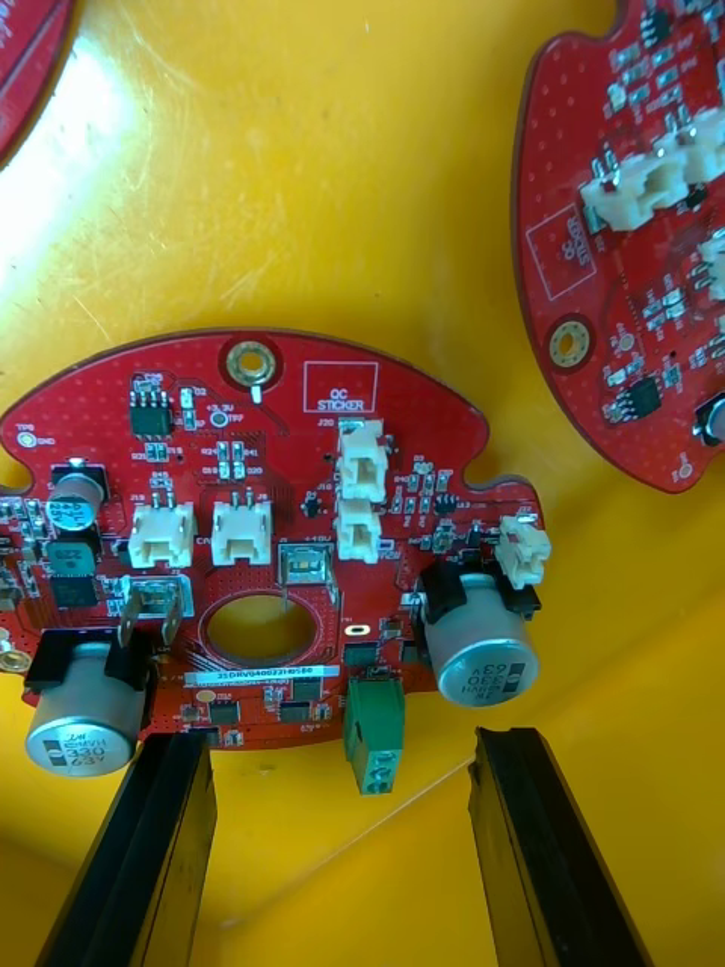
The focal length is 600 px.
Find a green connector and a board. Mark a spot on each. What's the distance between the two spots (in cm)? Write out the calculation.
Green connector: at (373, 719), depth ~ 10.3 cm
Board: at (260, 425), depth ~ 7.9 cm
Offset across the image ~ 5.2 cm
Depth offset = 10.3 - 7.9 = 2.4 cm
Total distance = sqrt(offset across the image**2 + depth offset**2) = sqrt(5.2**2 + 2.4**2) = 5.7 cm
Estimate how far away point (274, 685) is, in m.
0.108
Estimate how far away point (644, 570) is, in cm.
11.6
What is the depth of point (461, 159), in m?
0.080
